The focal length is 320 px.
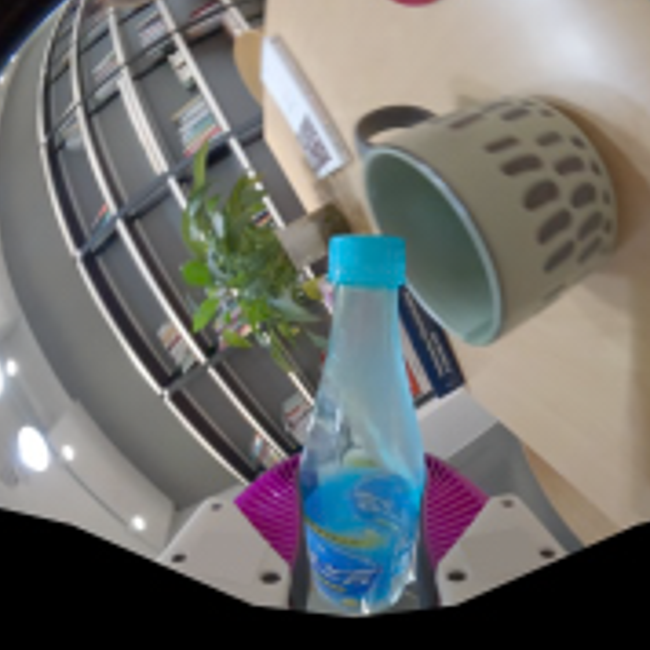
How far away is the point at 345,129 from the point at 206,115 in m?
1.77

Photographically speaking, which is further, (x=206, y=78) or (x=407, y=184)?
(x=206, y=78)

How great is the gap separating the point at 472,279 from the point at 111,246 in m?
2.35

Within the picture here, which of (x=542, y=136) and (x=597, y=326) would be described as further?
(x=597, y=326)

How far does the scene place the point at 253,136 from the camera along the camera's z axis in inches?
69.44

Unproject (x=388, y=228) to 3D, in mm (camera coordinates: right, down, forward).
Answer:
(34, -53, 167)

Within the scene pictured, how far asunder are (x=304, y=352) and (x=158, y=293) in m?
1.08

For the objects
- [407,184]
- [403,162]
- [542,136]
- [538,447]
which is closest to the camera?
[542,136]

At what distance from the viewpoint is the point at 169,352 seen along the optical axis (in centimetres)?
193.5

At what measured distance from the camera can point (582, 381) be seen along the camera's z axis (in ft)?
0.59

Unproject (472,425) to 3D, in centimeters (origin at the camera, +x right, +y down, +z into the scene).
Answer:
(117.8, 81.5, 228.9)

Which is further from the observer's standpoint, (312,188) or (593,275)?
(312,188)

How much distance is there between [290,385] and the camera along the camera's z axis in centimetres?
229.4

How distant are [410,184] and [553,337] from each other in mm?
160

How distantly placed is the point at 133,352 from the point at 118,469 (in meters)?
1.26

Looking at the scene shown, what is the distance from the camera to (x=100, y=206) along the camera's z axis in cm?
169.7

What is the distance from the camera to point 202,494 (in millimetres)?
2501

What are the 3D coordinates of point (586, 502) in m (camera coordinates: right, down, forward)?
(0.403, 0.284, 0.307)

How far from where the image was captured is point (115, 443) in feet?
7.32

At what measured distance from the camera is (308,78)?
32.3 centimetres

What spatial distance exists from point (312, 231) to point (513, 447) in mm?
2294

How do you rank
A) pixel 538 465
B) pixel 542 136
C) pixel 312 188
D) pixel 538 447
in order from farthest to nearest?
pixel 312 188, pixel 538 465, pixel 538 447, pixel 542 136

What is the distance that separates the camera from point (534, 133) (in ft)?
0.27
